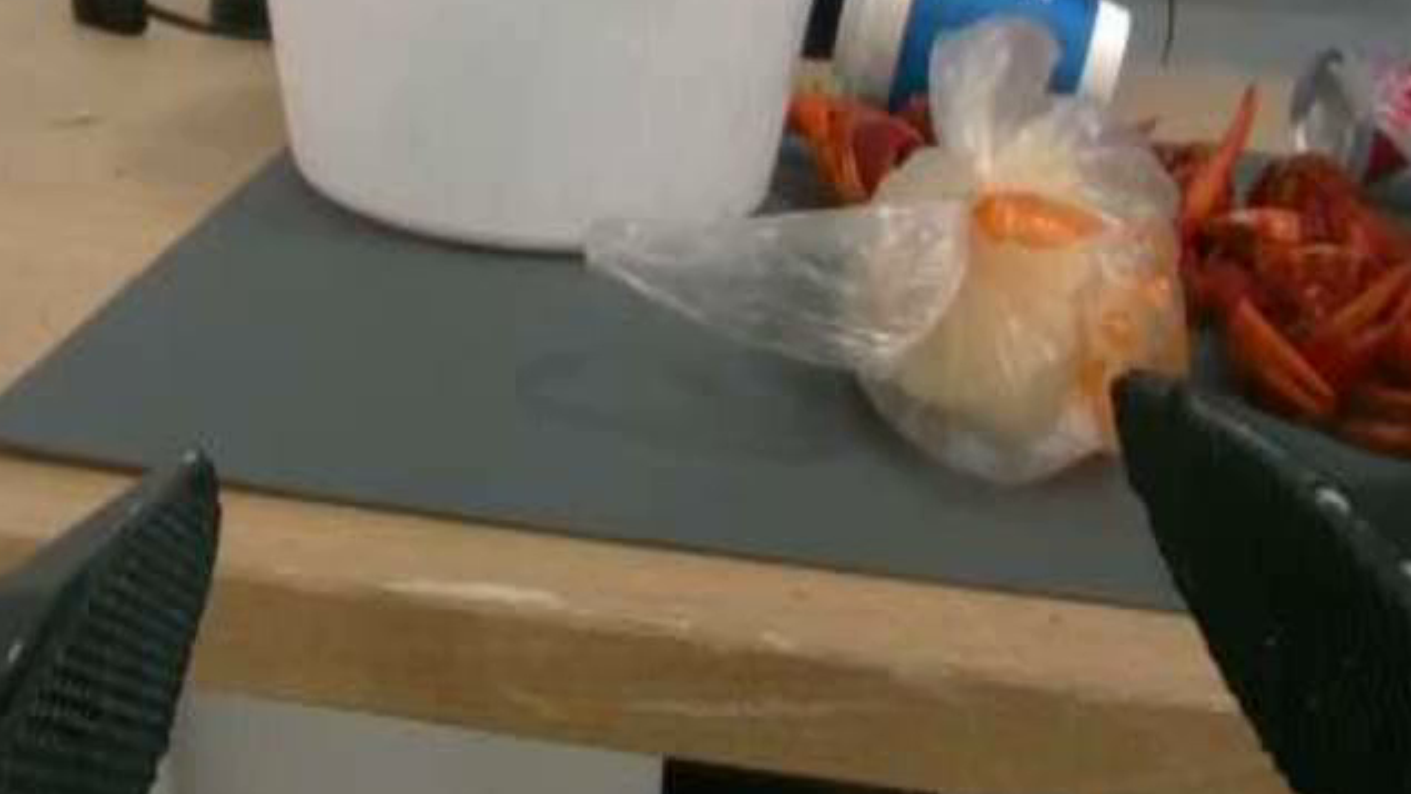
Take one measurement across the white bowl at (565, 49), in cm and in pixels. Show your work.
Actual size ≈ 17.9 cm
Edge pixels: (271, 20), (791, 72)
Apparent size = sqrt((791 - 271)^2 + (72 - 20)^2) = 523 px
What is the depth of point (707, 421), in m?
0.274
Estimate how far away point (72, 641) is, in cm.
8.9
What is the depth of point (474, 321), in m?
0.318
